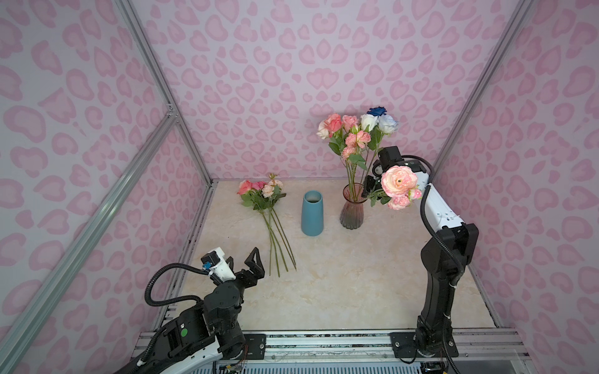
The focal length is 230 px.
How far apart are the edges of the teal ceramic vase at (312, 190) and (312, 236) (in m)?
0.23
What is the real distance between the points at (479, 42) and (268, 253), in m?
1.07
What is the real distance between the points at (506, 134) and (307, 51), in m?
0.75
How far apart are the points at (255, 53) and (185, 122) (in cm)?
42.4
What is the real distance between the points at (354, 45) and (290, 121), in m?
0.37
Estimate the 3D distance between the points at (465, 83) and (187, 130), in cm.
115.0
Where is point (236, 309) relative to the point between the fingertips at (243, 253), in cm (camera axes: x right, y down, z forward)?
3.5, 8.0, -18.7
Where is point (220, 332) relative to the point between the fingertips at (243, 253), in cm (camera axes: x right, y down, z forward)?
-5.2, 20.9, -4.9
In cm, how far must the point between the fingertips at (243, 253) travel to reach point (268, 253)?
25.7
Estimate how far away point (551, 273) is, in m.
0.67
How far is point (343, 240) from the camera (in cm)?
100.3
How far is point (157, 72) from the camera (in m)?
0.83
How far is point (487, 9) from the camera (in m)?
0.73
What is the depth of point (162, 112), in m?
0.90
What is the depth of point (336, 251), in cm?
97.0
